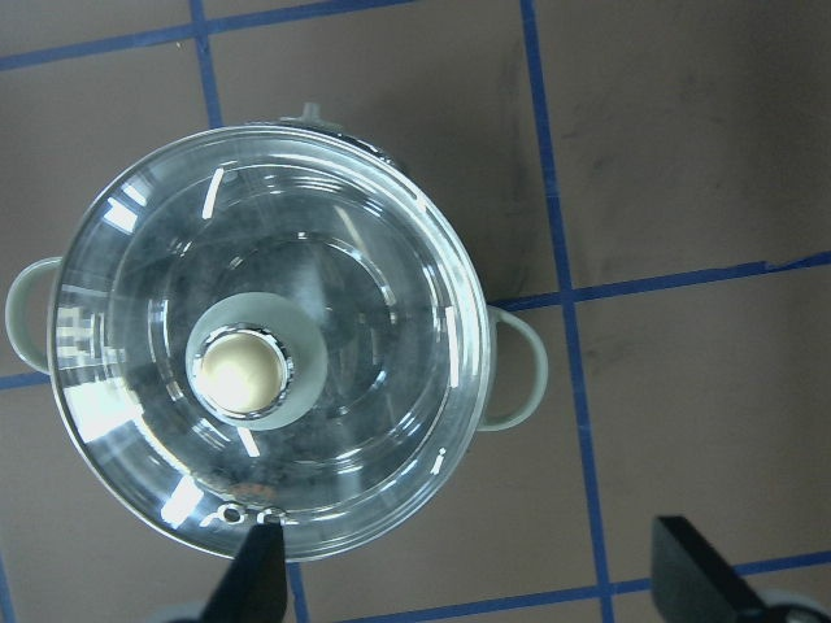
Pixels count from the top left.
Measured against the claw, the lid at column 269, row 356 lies left.
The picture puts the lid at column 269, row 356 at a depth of 268 mm.
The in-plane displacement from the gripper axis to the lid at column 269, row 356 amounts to 79 mm left and 29 mm up.
